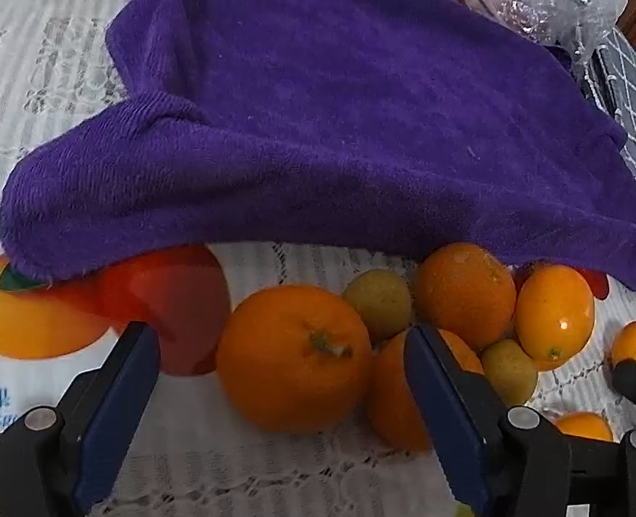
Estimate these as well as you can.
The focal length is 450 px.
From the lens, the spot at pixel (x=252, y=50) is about 210 mm away.
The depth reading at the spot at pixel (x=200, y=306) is 137 mm.
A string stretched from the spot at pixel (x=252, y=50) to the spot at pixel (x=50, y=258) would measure 151 mm.
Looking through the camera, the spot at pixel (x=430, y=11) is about 295 mm away.
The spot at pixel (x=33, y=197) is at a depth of 108 mm.
